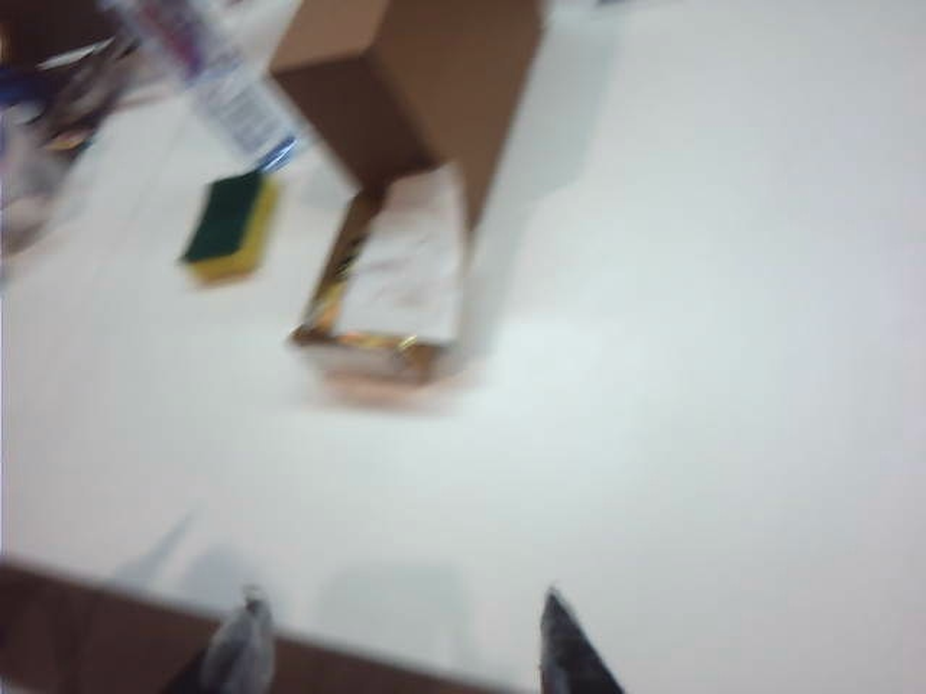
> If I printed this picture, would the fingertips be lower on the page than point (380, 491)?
Yes.
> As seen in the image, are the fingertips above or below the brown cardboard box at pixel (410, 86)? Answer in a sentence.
In the image, the fingertips are below the brown cardboard box at pixel (410, 86).
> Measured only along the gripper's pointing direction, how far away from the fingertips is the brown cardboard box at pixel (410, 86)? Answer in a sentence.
That'd be 40.5 cm.
